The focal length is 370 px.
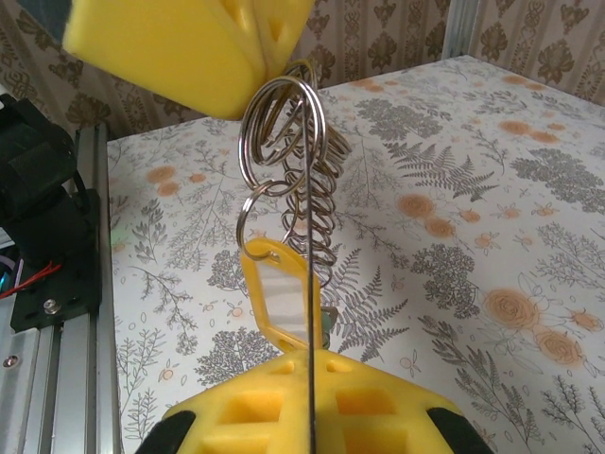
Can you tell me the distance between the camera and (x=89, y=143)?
576 mm

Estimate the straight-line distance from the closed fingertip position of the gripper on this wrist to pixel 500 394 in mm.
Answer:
223

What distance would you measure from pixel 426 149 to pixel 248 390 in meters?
0.47

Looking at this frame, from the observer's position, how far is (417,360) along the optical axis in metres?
0.28

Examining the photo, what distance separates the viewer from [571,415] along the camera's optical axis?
24.0 cm

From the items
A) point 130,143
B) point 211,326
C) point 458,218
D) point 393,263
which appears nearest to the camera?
point 211,326

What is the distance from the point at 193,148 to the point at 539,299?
465 millimetres

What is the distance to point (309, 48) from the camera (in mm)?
694

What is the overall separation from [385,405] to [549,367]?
260 millimetres

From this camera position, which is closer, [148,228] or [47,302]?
[47,302]

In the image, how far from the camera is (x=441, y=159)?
18.67 inches

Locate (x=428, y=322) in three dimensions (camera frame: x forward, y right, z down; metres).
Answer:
(0.299, 0.100, 0.077)

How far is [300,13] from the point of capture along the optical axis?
0.286 ft

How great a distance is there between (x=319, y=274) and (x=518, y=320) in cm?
16.9

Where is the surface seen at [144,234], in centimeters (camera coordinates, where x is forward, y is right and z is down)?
(40.6, -17.8, 0.8)

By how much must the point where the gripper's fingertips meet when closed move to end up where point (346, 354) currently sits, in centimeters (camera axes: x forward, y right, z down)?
(19.0, 3.1, 6.2)

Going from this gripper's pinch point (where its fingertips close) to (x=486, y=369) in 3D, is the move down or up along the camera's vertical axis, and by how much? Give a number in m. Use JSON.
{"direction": "down", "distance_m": 0.068}

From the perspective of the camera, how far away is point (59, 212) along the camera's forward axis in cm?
34.4

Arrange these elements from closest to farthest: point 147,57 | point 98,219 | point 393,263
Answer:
point 147,57, point 393,263, point 98,219

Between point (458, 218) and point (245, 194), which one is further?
point (245, 194)

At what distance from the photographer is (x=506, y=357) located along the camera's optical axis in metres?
0.27

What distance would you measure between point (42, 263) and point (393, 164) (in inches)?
15.96

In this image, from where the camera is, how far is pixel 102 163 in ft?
1.73

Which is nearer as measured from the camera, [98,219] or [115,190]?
[98,219]

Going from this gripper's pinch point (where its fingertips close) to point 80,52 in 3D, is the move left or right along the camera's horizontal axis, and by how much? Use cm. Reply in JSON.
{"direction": "left", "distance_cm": 4.5}

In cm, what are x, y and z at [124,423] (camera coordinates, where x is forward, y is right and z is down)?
(25.6, -12.7, 13.8)

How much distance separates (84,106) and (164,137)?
157mm
